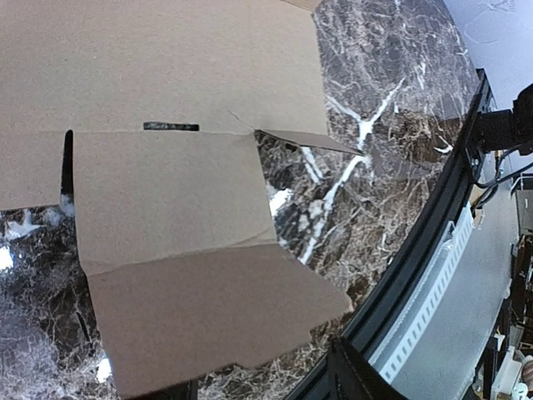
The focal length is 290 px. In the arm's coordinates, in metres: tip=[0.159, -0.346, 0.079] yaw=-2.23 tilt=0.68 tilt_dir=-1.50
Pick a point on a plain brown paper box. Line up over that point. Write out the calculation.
Plain brown paper box: pixel (196, 291)
Going straight down, the gripper lands at: (202, 300)
Offset right in the picture ≈ -0.015 m
Offset up in the picture ≈ 0.020 m
Picture right, in the arm's axes = (cos(yaw), sin(yaw)) = (cos(-2.23), sin(-2.23)) = (-0.612, -0.790)
Picture up, in the arm's axes = (-sin(yaw), cos(yaw)) = (0.790, -0.612)
Move = offset right × picture right + offset up × picture up = -0.015 × (-0.612, -0.790) + 0.020 × (0.790, -0.612) = (0.025, 0.000) m
New position = tip + move = (0.159, -0.346) + (0.025, 0.000) = (0.184, -0.346) m
Length of the move = √(0.025² + 0.000²) = 0.025 m
Already lined up (within 0.02 m)? 0.025 ≥ 0.02, so no
